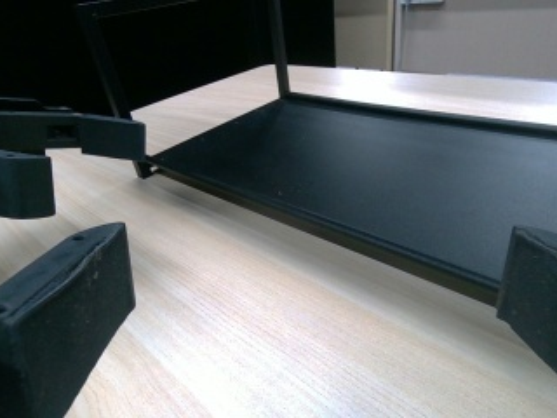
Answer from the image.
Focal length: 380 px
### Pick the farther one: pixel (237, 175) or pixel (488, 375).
Pixel (237, 175)

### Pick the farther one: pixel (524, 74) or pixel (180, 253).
Pixel (524, 74)

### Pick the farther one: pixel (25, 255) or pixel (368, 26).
Pixel (368, 26)

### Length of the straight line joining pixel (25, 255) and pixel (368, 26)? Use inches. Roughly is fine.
~59 inches

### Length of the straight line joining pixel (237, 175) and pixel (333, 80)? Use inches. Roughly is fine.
~12 inches

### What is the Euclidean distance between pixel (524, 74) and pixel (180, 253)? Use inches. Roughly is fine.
~57 inches

